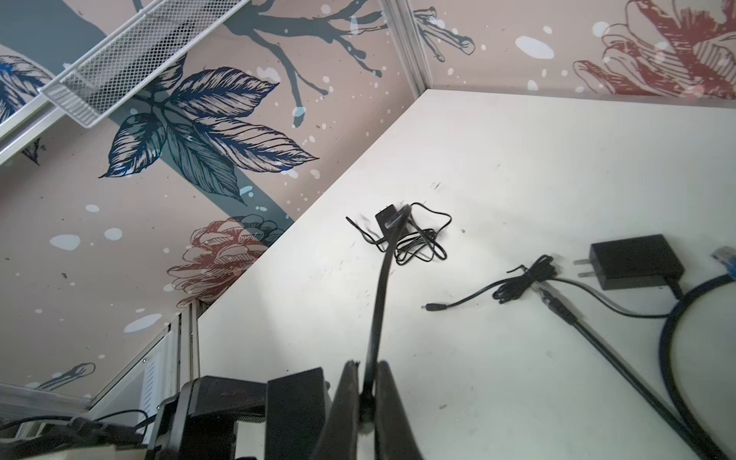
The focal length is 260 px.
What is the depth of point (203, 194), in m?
0.521
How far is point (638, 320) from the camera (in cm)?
21.5
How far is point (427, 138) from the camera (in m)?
0.505
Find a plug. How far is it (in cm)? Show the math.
Location: (632, 262)
Edge pixels: (626, 288), (632, 238)
Apparent size = sqrt((632 - 626)**2 + (288 - 238)**2) = 50 px
True size ~ 4.1 cm
Distance = focal length * true size / apparent size = 260 * 4.1 / 50 = 21.3 cm
